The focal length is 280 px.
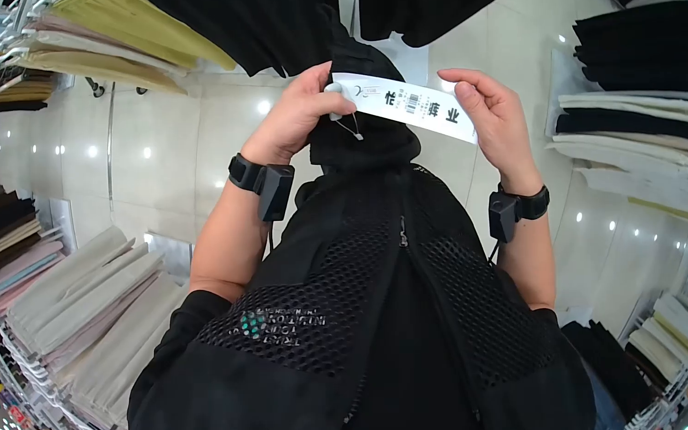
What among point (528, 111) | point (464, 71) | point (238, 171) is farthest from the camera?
point (528, 111)

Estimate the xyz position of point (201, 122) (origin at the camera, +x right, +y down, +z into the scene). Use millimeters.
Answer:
(-799, -522, 1392)

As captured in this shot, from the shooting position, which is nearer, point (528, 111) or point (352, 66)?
point (352, 66)

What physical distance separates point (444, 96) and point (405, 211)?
0.14m

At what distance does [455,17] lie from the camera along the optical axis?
0.67 metres

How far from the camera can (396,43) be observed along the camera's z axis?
1.25 meters

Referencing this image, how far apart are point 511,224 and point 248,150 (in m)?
0.33

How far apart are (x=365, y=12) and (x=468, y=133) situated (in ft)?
2.43

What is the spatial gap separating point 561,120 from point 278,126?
63.90 inches

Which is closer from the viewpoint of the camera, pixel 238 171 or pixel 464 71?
pixel 464 71

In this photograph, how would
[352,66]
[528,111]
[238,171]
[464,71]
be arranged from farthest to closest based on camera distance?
[528,111], [238,171], [352,66], [464,71]

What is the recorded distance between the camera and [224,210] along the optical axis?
339 millimetres

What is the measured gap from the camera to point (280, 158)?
331mm

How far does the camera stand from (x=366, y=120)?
33.3 cm

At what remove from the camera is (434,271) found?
247 mm

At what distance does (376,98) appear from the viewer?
0.976ft

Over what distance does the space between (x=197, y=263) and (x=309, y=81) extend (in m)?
0.28

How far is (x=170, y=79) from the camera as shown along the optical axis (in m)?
1.23

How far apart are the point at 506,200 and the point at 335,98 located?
22.2 centimetres

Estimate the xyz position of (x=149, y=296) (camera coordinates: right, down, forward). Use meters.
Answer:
(-0.944, 0.405, 1.100)

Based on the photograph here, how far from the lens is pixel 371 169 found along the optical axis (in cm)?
37.4

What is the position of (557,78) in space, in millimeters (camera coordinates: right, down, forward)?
(1309, -806, 1191)
